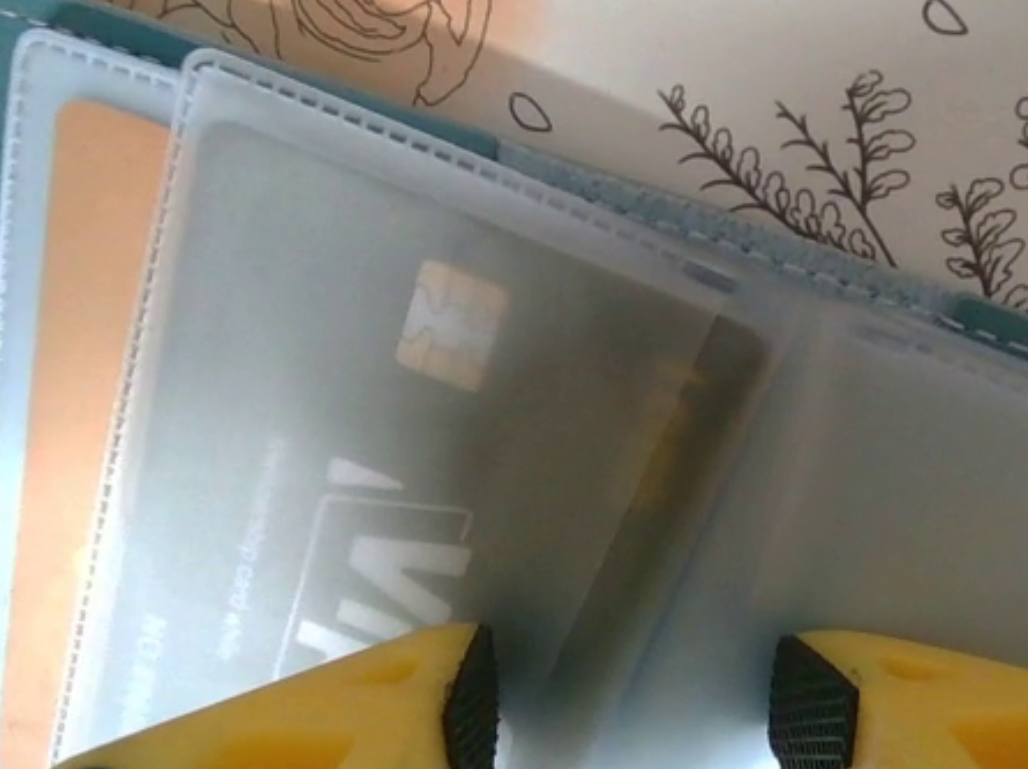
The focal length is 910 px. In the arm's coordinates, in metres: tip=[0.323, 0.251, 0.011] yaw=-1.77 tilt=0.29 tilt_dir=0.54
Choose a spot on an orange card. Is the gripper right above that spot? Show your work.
Orange card: at (109, 151)
Where the gripper would land: (658, 661)
Error right in the image ≈ -0.050 m
Error up in the image ≈ 0.053 m
Image right, in the arm's axes = (cos(yaw), sin(yaw)) = (cos(-1.77), sin(-1.77)) = (-0.198, -0.980)
Image up, in the arm's axes = (-sin(yaw), cos(yaw)) = (0.980, -0.198)
Move = error right × image right + error up × image up = -0.050 × (-0.198, -0.980) + 0.053 × (0.980, -0.198) = (0.062, 0.039) m
Target = tip + move = (0.323, 0.251) + (0.062, 0.039) = (0.385, 0.290) m
Distance to move = √(0.062² + 0.039²) = 0.073 m
Lined up (within 0.02 m)? 0.073 ≥ 0.02, so no
